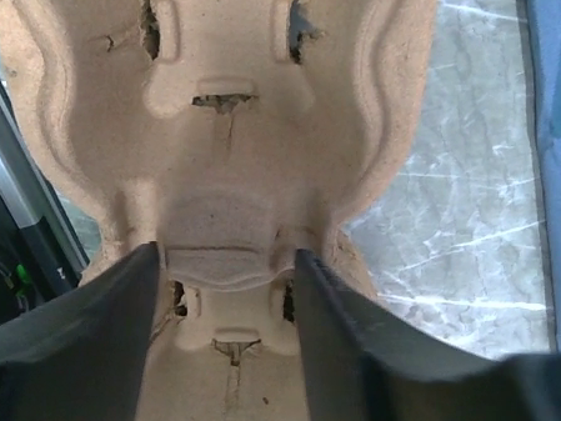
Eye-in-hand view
In three-dimensional space, how far apart are point (8, 113) and point (221, 110)?
9.6 cm
please estimate depth for point (516, 224)
22.1 cm
From this vantage point, how far off is point (432, 156)?
20.4 cm
